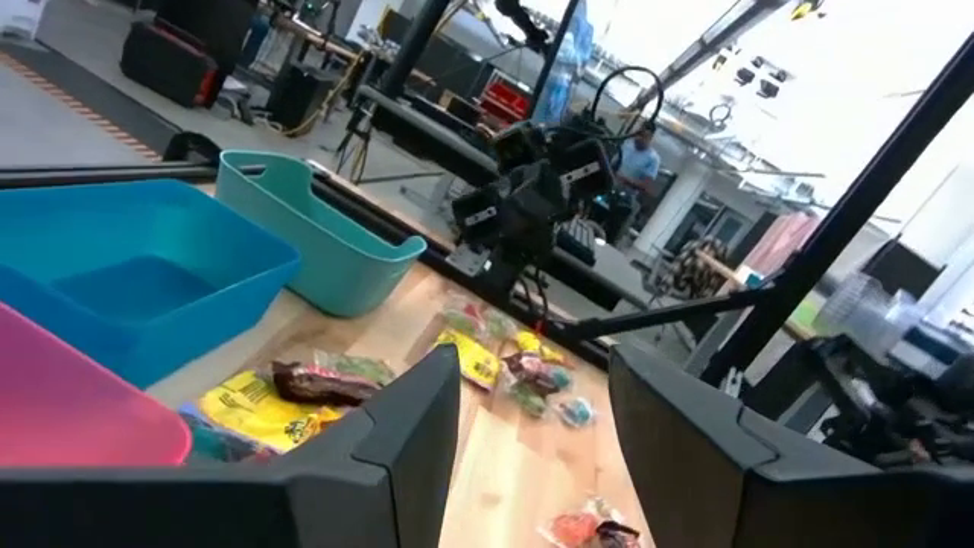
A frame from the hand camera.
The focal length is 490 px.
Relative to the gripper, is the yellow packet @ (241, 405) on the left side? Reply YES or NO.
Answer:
YES
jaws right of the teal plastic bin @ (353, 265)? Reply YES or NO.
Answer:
YES
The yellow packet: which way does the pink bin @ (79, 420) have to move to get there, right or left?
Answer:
right
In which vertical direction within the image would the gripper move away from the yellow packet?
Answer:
up
